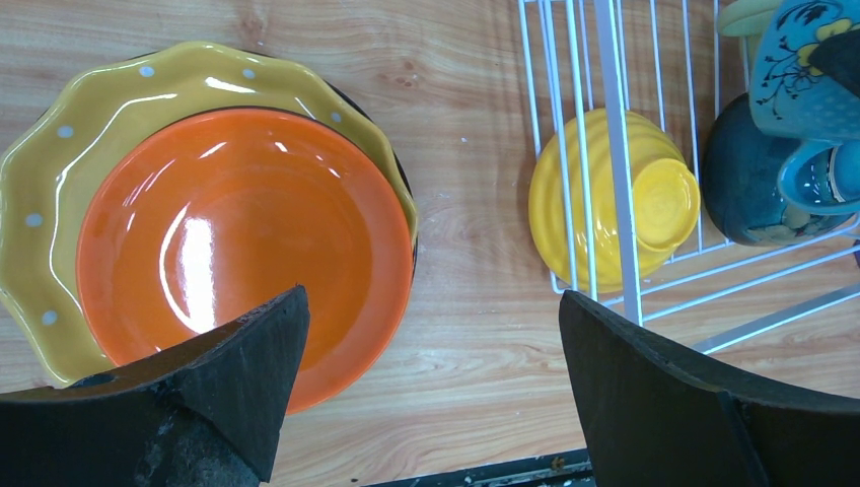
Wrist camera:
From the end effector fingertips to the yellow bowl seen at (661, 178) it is 0.179 m.
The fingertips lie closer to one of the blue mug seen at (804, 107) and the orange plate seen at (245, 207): the orange plate.
